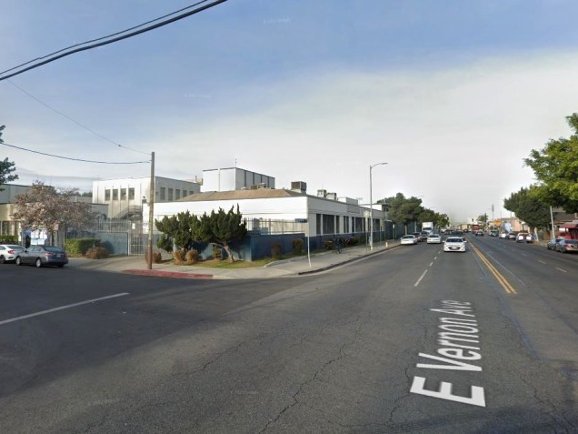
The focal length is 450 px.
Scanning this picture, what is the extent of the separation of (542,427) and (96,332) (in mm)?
7483

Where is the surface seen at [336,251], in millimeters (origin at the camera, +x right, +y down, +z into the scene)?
(3918, 2891, 37719)

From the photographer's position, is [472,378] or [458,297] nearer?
[472,378]

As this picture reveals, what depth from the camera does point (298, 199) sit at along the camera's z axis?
36.4 meters

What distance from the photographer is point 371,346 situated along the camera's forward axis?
7445 millimetres

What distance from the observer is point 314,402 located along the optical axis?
4959 millimetres

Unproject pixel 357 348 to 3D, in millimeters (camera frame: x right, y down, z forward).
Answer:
(1087, 2117, 7271)

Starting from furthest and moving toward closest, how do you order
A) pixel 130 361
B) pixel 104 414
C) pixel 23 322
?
pixel 23 322 → pixel 130 361 → pixel 104 414

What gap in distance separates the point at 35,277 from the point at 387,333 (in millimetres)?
17136

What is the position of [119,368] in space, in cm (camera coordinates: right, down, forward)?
(-244, 217, 623)

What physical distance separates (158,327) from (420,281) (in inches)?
432

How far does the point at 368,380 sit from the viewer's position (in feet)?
18.7

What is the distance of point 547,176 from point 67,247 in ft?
117

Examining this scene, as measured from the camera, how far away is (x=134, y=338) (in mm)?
8088

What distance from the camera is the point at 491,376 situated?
5923 mm

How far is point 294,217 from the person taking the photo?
36.6 meters

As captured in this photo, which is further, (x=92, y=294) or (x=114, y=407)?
(x=92, y=294)

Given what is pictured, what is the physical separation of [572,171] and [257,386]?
101 ft

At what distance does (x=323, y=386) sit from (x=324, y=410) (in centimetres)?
77

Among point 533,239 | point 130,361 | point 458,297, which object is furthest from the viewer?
point 533,239

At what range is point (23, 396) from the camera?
5.19 meters

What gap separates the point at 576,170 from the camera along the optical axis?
29.3 metres
